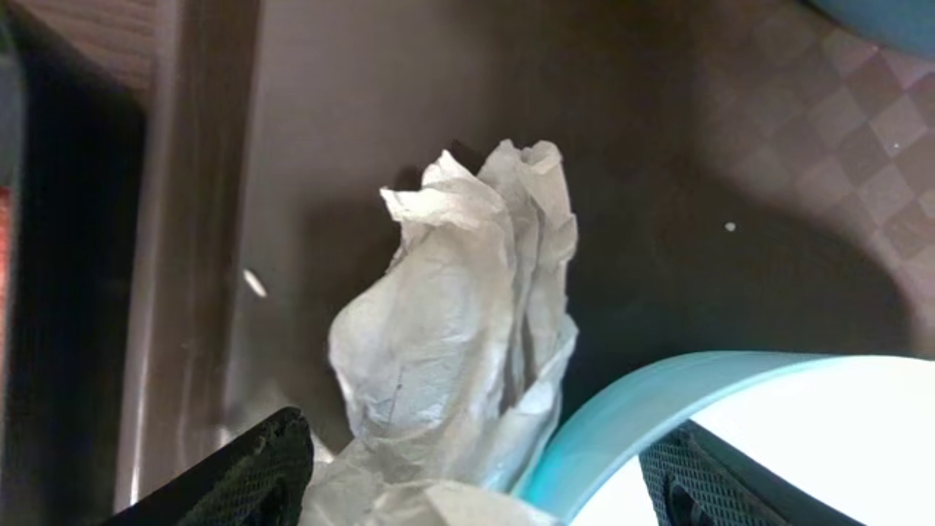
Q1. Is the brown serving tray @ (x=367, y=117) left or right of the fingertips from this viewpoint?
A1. left

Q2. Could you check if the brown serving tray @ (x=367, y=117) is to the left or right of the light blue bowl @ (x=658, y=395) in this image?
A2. left

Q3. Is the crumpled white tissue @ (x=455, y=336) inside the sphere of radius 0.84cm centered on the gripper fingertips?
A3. no

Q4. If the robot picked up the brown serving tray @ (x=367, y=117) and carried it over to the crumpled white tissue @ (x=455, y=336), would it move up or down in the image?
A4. down

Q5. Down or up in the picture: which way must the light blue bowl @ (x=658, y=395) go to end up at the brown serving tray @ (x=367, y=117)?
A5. up

